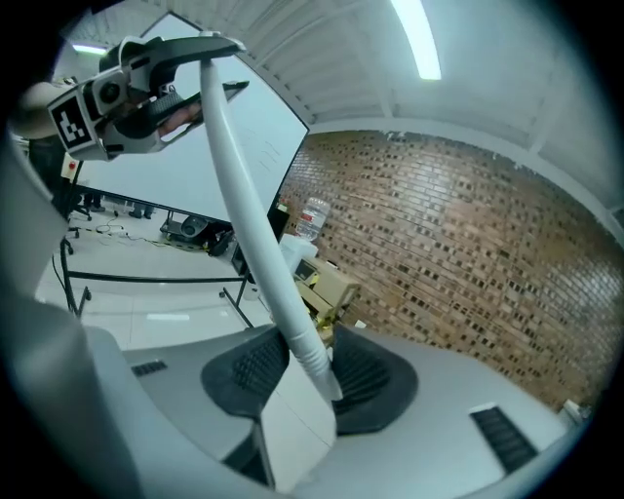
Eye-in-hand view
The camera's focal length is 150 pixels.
the spot at pixel [244, 268] vs the handle located at [256, 249] depth delta:
71.0 inches
camera range to the spot at pixel [390, 182]:
49.9 inches
distant one of the spot at pixel [426, 217], the spot at pixel [352, 179]:
the spot at pixel [352, 179]
depth of the spot at pixel [416, 144]:
44.2 inches
closest between the spot at pixel [186, 174] and the spot at pixel [331, 217]:
the spot at pixel [186, 174]
d(the handle located at [256, 249], the spot at pixel [426, 217]):
55.5 inches
